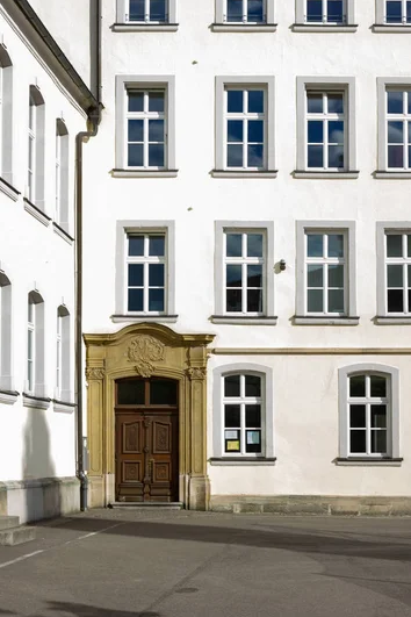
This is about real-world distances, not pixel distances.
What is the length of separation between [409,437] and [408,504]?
137 centimetres

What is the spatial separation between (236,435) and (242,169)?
5.58 m

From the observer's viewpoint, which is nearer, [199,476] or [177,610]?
[177,610]

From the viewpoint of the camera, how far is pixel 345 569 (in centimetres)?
1392

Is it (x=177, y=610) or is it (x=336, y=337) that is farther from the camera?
(x=336, y=337)

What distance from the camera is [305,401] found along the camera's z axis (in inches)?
1054

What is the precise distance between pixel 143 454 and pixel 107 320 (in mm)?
2923

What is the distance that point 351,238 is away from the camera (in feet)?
89.0

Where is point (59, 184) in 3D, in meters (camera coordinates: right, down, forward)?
(-2.91, -2.48, 25.94)

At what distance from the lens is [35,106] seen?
78.1ft

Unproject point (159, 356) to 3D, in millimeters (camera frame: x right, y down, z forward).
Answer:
(-948, 984, 26833)

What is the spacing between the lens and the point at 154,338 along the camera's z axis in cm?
2680

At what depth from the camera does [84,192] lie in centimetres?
2699

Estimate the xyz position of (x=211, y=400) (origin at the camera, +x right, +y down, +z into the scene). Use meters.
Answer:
(0.13, 1.90, 26.83)

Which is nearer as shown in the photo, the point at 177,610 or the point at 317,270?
the point at 177,610

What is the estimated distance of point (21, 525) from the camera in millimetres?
20233

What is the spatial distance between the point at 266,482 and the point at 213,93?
27.0 ft

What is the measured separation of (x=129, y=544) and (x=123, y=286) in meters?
10.2

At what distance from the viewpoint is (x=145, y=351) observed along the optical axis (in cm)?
2682

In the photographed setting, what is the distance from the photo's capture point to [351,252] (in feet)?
89.0

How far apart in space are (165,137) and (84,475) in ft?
24.0
